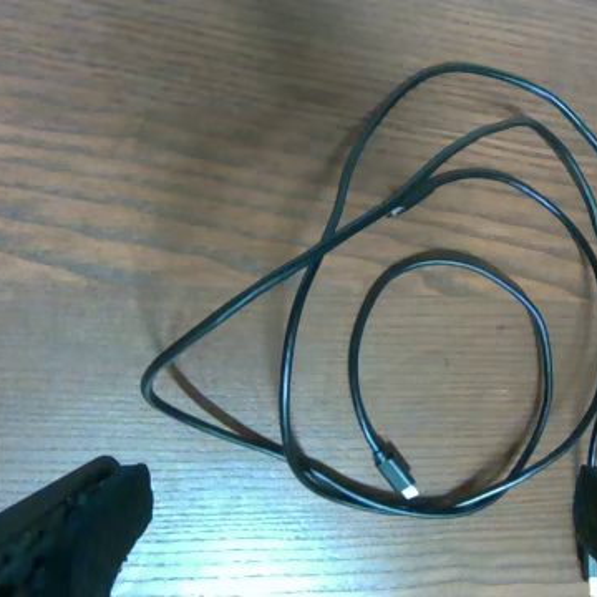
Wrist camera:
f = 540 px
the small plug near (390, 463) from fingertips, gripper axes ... Right: 0.5 in / down: 5.0 in / forward: 5.6 in
